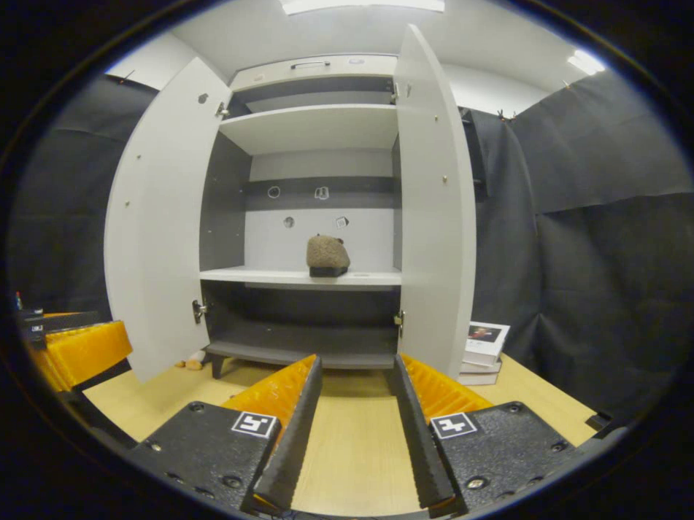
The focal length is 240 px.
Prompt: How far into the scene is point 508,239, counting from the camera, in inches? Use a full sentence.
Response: Relative to the camera, point 508,239 sits at a depth of 36.2 inches.

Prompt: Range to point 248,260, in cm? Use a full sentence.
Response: Along the camera's viewing axis, point 248,260 is 74.1 centimetres out.

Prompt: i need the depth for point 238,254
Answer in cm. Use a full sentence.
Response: The camera is separated from point 238,254 by 69.4 centimetres.

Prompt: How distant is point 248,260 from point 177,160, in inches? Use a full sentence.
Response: Taking depth into account, point 177,160 and point 248,260 are 18.2 inches apart.

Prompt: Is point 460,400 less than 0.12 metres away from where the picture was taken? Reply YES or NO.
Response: YES

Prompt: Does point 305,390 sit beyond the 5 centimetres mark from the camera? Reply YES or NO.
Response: YES

